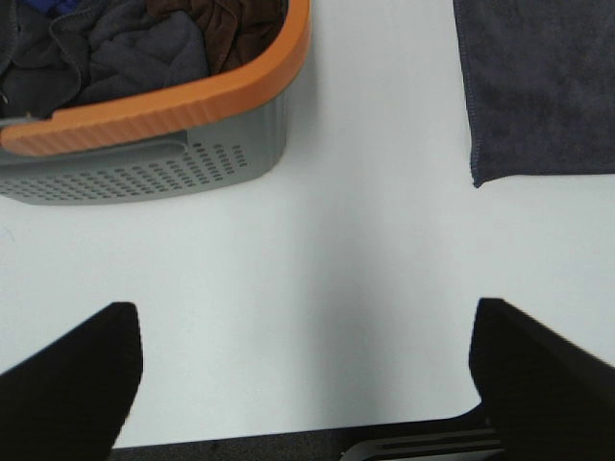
In the photo, does the brown cloth at pixel (240, 28) appear to the left of the hand? (Y/N) Answer: Y
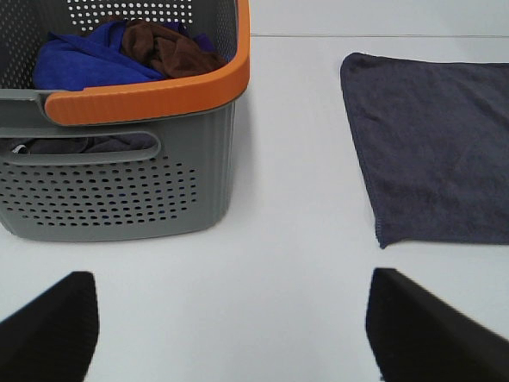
In the photo, does the grey basket at pixel (167, 189) appear to the left of the hand? (Y/N) Answer: Y
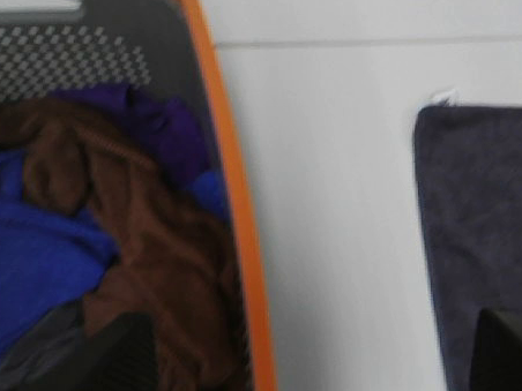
In the photo, does the blue cloth at pixel (21, 261) appear to the left of the hand? (Y/N) Answer: Y
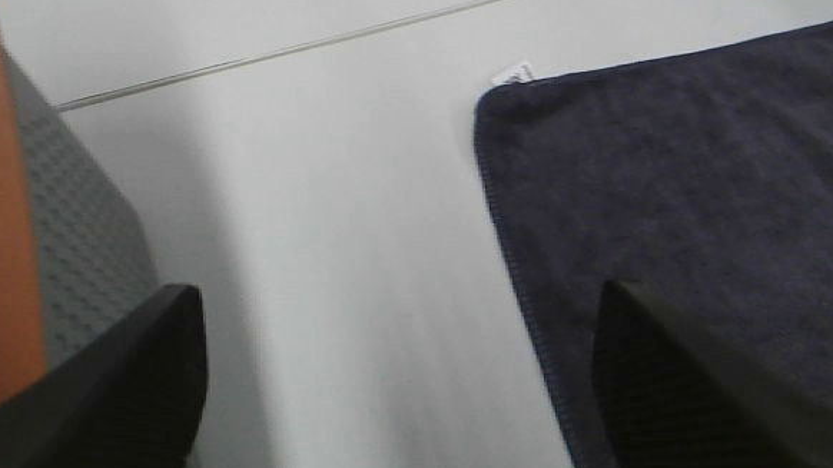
In the photo, does the grey perforated basket at pixel (96, 271) appear to the left of the hand? (Y/N) Answer: Y
